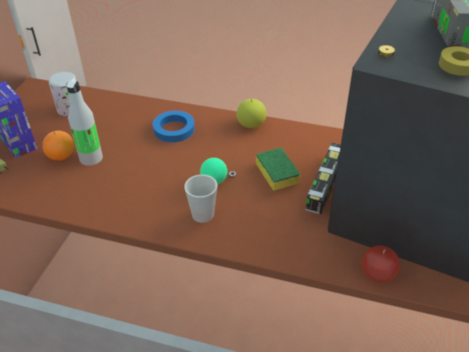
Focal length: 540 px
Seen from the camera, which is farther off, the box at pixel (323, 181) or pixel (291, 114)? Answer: Pixel (291, 114) is further away.
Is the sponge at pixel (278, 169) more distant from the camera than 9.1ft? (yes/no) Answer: No.
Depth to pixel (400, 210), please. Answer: Its depth is about 3.6ft.
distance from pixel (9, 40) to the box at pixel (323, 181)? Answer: ~3.4ft
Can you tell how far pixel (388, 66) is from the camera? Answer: About 3.1ft.
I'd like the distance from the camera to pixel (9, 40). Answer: 5.3ft or so.
